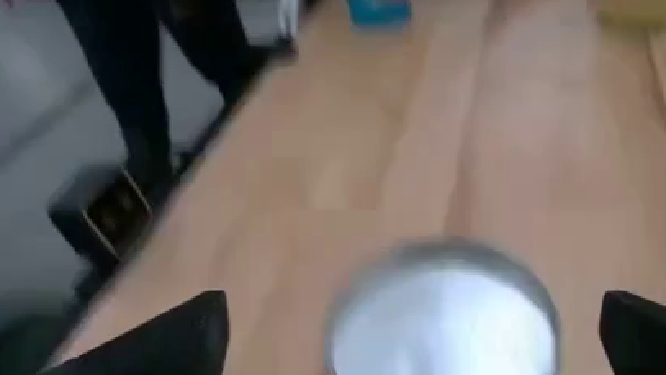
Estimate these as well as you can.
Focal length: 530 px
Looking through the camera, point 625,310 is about 0.094 m away.
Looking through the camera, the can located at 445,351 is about 0.148 m away.
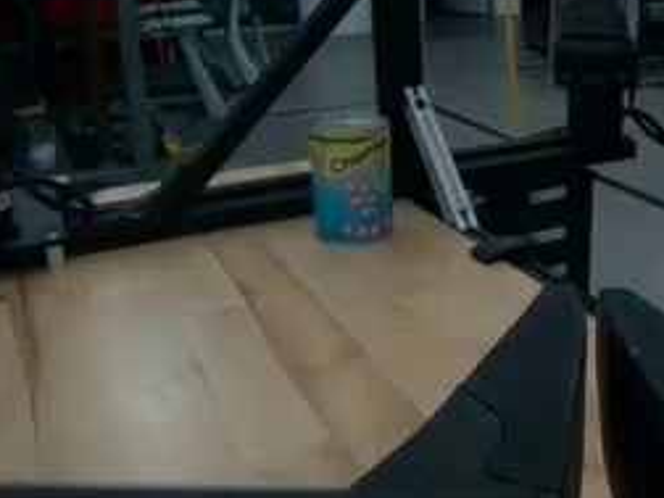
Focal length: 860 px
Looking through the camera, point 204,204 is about 0.793 m away.
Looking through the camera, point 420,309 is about 0.595 m away.
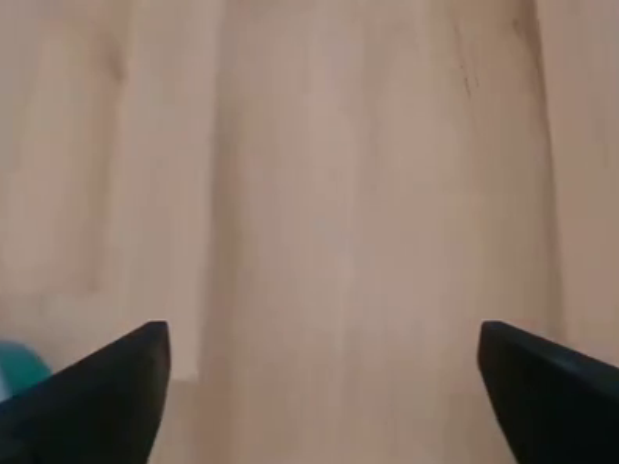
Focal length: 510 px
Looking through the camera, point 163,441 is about 0.187 m away.
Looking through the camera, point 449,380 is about 0.184 m away.
